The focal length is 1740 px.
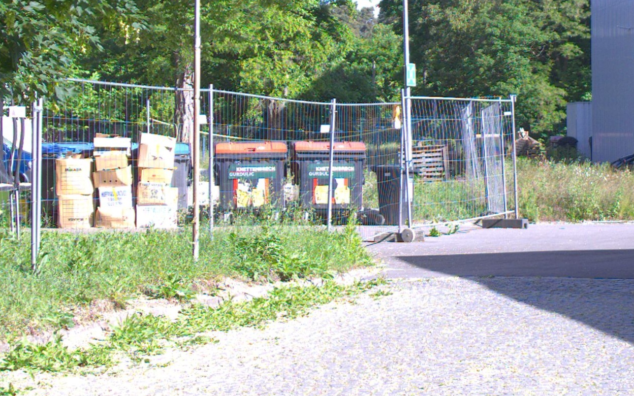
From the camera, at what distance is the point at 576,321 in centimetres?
1386

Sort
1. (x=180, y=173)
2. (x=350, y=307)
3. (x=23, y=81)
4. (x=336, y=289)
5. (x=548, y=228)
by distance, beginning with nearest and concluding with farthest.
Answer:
(x=23, y=81), (x=350, y=307), (x=336, y=289), (x=548, y=228), (x=180, y=173)

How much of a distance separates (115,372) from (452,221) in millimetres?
14873

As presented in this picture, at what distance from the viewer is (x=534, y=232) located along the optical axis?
84.3 feet

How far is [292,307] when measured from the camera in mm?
15281

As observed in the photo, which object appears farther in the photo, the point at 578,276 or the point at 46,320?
the point at 578,276

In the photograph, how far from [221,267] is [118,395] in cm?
658

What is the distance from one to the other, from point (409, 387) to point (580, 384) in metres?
1.02

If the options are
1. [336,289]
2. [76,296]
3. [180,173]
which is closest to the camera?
[76,296]

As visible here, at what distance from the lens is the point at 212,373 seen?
11.2 m

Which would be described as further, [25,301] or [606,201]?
[606,201]

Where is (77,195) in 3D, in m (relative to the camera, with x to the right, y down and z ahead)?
(-3.99, -0.05, 29.07)

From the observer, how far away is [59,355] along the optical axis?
11.8 meters

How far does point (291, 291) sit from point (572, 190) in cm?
1521

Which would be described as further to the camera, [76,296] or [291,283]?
[291,283]

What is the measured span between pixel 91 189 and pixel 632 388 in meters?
19.6

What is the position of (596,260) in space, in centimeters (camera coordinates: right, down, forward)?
(323, 72, 2012)

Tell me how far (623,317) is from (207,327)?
3398 millimetres

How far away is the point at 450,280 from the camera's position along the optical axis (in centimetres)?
1777

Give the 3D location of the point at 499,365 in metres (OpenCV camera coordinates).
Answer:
(1.16, 1.06, 11.11)

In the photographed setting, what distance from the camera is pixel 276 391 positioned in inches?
406

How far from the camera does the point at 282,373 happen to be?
35.8 feet

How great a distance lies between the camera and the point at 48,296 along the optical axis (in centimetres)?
1333
